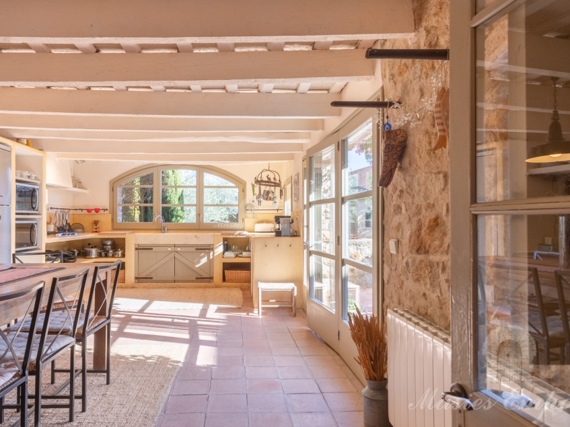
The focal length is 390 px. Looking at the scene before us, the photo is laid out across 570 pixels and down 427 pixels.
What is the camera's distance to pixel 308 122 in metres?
4.48

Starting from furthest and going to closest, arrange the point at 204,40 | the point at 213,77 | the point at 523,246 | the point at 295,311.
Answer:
the point at 295,311, the point at 213,77, the point at 204,40, the point at 523,246

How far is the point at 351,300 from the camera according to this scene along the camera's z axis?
345 cm

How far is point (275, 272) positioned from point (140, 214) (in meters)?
3.55

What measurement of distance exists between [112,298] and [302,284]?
297 centimetres

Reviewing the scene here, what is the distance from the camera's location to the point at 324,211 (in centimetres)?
423

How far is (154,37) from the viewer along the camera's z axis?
2131mm

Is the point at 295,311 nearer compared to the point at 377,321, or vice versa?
the point at 377,321

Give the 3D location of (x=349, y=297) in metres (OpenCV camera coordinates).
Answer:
(0.56, 0.74, 3.49)

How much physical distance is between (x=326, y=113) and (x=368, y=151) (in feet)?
2.61

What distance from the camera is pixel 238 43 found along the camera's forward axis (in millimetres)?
2686

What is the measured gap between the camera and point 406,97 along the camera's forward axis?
2.37m

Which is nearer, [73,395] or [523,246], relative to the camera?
[523,246]

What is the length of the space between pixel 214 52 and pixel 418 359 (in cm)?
228

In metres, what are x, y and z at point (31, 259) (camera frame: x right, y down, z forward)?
(-3.34, 0.61, 4.86)

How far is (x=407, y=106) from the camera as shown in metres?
2.37

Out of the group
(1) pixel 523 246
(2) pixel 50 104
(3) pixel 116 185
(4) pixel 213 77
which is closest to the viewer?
(1) pixel 523 246

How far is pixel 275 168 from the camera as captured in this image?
302 inches

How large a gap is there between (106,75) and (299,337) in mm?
3076

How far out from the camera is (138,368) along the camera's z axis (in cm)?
316

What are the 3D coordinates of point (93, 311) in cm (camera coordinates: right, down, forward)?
(-147, 75, 288)

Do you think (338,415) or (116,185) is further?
(116,185)

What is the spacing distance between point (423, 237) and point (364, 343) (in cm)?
75
